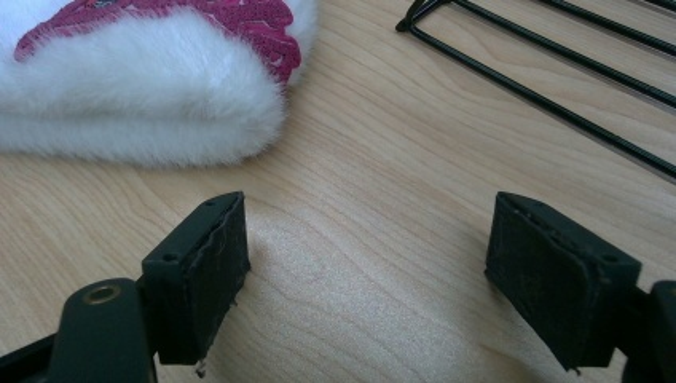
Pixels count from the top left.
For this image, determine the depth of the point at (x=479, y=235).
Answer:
4.2 inches
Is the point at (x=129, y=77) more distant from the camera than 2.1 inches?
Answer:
Yes
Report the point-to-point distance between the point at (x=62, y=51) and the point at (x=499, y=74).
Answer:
6.0 inches
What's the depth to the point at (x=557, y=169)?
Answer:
4.7 inches
